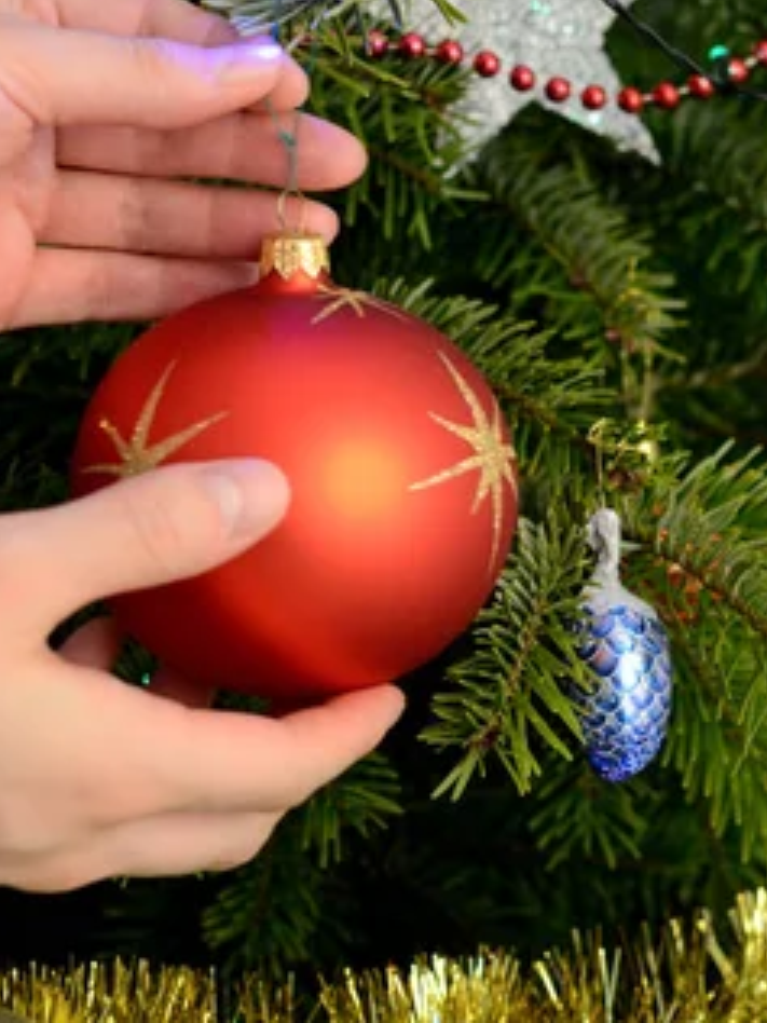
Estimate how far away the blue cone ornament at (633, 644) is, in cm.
54.4
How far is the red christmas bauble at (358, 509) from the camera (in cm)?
48.8
